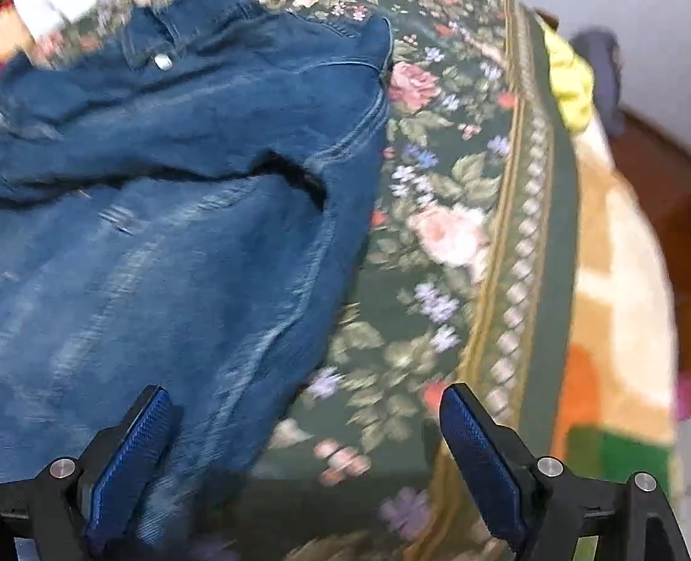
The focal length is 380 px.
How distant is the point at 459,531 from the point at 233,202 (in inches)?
7.96

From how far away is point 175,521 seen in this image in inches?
3.69

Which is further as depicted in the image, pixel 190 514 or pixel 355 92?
pixel 355 92

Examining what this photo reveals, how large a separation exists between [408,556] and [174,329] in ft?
0.403

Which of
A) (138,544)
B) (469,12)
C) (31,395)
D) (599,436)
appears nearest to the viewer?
(138,544)

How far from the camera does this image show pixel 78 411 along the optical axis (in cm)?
11.0

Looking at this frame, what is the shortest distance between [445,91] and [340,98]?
122mm

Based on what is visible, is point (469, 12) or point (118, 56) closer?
point (118, 56)

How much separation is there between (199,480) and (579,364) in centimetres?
21.3

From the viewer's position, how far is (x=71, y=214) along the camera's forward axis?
0.809ft

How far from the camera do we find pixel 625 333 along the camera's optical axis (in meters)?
0.212

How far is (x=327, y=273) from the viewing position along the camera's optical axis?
0.566ft

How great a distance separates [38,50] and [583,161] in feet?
2.303

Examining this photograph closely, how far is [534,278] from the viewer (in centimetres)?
22.3

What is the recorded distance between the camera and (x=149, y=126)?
10.96 inches

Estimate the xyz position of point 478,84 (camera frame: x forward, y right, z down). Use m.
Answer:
(0.309, 0.129, -0.182)

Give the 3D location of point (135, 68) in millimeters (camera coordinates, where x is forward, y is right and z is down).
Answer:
(335, -233, -246)

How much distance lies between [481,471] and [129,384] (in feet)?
0.390

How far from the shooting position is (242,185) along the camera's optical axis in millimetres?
224

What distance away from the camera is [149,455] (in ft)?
0.286

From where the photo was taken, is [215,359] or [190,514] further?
[215,359]

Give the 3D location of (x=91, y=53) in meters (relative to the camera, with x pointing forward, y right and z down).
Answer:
(0.331, -0.308, -0.289)

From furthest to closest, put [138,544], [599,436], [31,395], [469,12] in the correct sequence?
[469,12] → [599,436] → [31,395] → [138,544]
